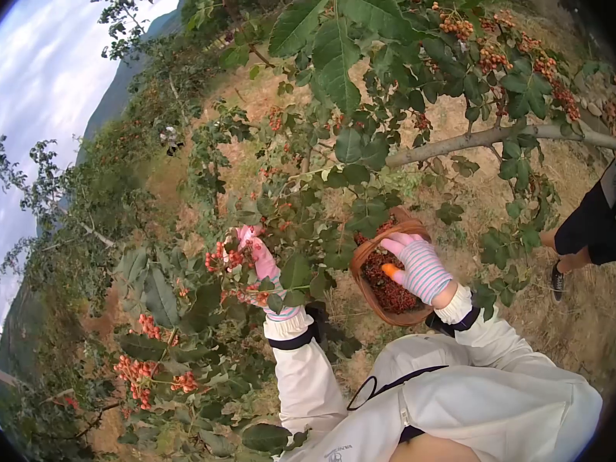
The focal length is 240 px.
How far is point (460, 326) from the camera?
29.6cm

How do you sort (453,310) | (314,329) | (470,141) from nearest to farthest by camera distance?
(470,141), (453,310), (314,329)

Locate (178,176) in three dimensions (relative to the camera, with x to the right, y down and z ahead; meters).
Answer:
(-2.682, -1.132, 4.284)

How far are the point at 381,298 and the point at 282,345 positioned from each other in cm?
59.5

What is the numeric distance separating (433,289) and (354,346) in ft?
0.97

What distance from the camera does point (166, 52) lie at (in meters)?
0.89

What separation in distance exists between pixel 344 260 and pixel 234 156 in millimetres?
3673

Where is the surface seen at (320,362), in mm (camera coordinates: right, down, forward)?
(21, 204, 326)

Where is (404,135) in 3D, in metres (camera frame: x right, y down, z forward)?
(0.195, -0.188, 0.417)

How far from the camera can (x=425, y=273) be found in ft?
1.09

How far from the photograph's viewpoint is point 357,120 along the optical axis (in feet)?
1.25

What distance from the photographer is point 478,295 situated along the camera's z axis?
0.25 metres

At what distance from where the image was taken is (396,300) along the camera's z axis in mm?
751

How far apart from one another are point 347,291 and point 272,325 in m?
1.30

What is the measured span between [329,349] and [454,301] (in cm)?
30.1

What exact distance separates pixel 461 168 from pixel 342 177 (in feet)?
0.87

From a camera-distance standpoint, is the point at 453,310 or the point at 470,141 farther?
the point at 453,310

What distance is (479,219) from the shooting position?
1.34m

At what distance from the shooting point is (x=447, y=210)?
383 millimetres

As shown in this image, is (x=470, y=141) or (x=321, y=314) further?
(x=321, y=314)

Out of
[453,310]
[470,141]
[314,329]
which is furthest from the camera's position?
[314,329]

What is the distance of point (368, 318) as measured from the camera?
1.46 meters
